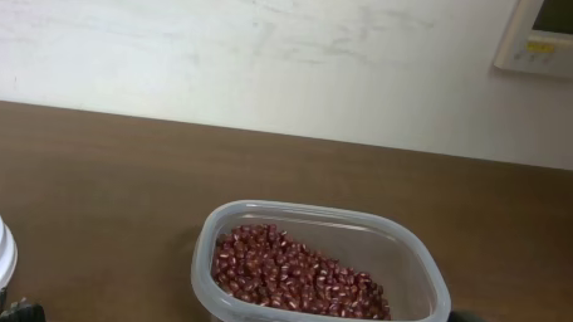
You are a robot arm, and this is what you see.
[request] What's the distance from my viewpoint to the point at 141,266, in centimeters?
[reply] Looks like 33.4cm.
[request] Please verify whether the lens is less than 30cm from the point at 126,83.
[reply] no
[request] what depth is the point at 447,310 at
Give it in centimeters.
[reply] Estimated at 24.9cm.
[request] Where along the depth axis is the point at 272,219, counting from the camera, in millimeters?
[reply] That's 316mm.
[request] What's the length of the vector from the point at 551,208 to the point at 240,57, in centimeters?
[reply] It comes to 45.9cm.
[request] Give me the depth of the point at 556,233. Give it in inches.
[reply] The point at 556,233 sits about 19.9in away.
